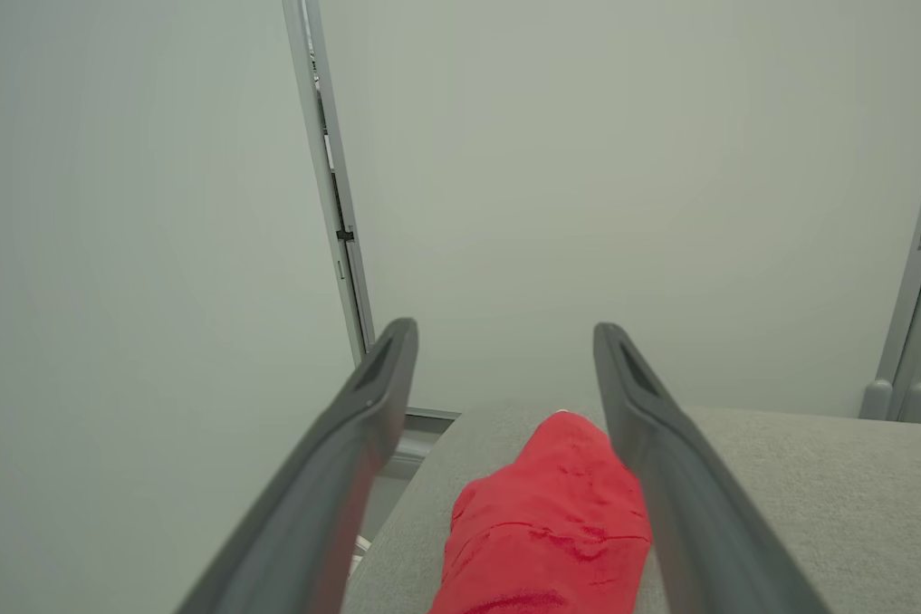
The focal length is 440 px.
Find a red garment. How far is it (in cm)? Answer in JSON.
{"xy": [549, 542], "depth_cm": 29.0}
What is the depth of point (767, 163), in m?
0.669
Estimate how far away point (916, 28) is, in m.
0.563
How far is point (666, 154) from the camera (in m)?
0.701
